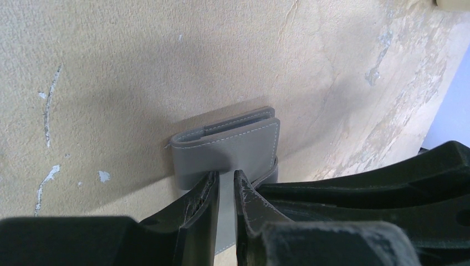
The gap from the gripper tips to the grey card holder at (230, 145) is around 1.9 centimeters.
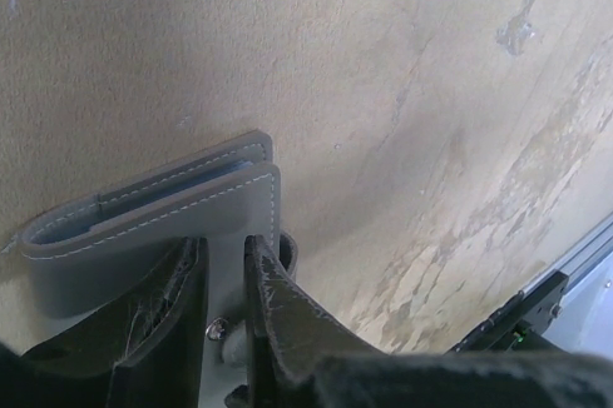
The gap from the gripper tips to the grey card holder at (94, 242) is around 3.6 centimeters.
